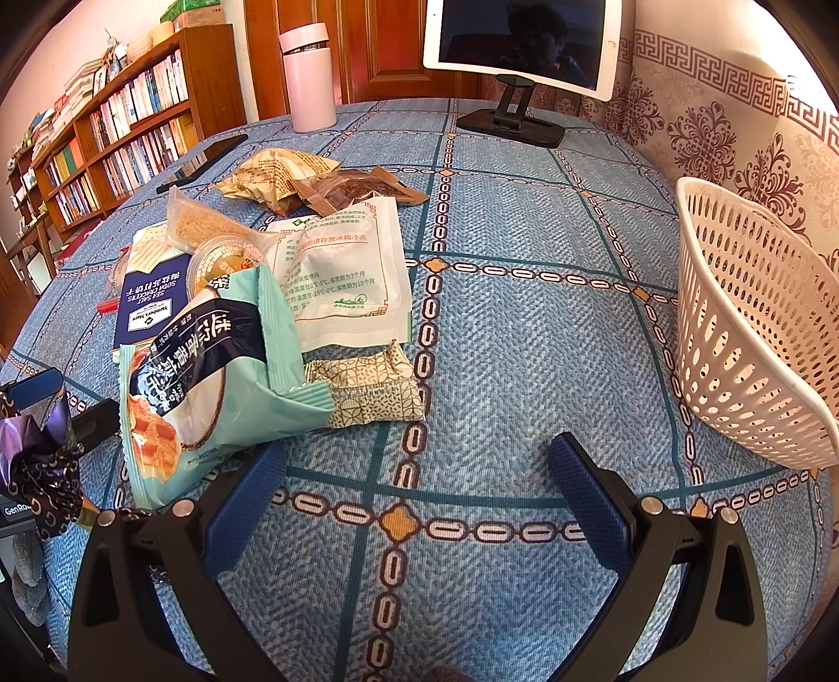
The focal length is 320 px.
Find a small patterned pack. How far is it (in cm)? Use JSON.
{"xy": [372, 391], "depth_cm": 10.8}
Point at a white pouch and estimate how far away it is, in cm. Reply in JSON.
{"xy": [345, 273], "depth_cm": 14.2}
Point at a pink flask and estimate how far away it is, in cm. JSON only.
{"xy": [308, 78], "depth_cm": 29.0}
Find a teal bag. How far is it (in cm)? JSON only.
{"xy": [209, 367], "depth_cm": 8.6}
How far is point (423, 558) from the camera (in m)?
0.087
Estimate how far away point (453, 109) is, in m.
0.408
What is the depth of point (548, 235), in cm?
18.7
